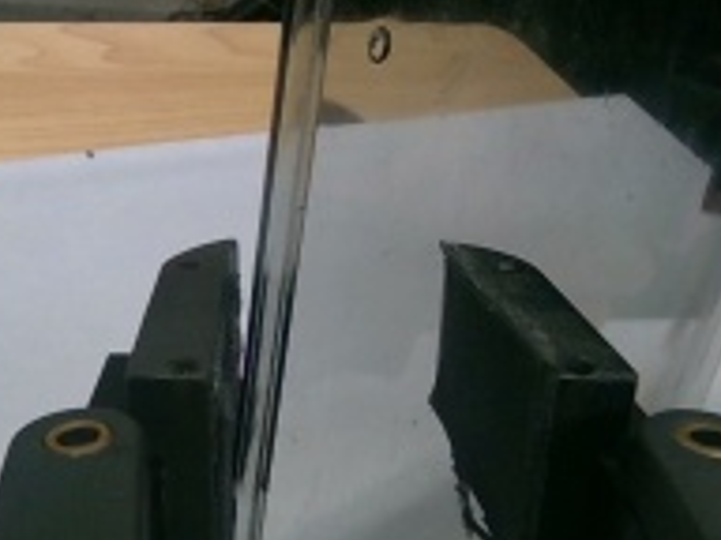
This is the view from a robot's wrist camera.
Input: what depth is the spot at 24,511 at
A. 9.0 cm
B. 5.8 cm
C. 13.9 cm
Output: B
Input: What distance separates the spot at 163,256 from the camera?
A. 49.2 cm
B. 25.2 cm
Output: B
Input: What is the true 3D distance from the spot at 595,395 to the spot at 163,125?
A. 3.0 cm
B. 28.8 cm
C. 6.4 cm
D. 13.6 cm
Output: B
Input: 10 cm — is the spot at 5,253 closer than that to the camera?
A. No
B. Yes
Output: A
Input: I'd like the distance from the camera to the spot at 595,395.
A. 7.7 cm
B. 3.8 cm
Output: A
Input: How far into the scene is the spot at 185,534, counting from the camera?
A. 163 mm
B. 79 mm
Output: B
